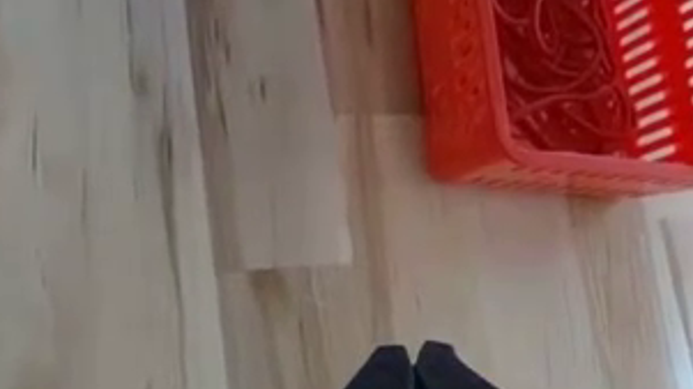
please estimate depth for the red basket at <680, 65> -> 10.8 in
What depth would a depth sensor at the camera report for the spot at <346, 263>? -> 9.1 in
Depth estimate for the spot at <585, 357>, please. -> 10.0 in
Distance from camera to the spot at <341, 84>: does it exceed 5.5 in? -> yes
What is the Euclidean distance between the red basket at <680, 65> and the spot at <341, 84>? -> 4.9 in
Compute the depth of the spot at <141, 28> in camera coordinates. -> 9.0 in
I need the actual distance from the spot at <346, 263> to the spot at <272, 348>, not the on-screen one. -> 1.4 in
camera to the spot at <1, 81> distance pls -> 8.1 in
